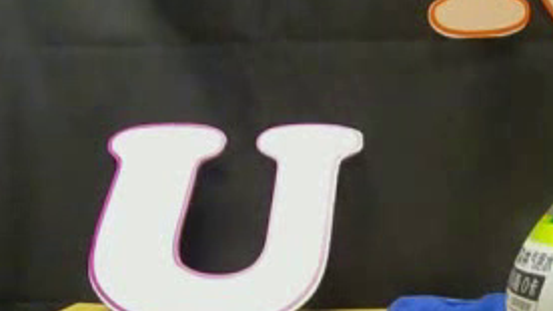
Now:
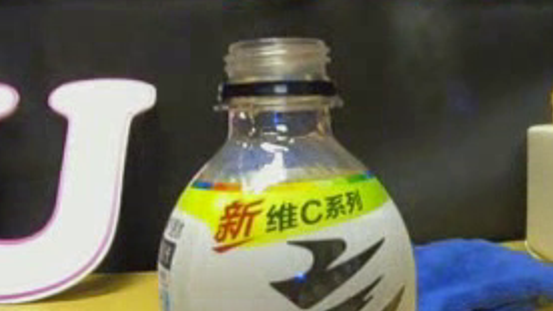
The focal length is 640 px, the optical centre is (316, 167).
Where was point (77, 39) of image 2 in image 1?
[283, 79]
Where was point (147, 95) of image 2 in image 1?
[355, 139]
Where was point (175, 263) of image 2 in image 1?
[544, 294]
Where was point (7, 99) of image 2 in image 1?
[215, 140]
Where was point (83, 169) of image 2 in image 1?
[292, 209]
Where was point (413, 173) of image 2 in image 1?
out of view
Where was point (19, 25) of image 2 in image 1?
[226, 64]
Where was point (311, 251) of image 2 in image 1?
out of view
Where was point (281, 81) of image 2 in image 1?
out of view
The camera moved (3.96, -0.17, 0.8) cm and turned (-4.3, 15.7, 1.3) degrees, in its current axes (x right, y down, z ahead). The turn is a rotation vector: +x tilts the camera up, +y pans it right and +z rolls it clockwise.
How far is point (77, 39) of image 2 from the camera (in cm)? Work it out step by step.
Match in image 1: (283, 79)
Lens distortion: too large to triangulate
Depth ≈ 65.2 cm
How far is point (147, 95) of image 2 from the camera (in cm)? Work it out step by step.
Match in image 1: (355, 139)
Lens distortion: too large to triangulate
Depth ≈ 66.9 cm
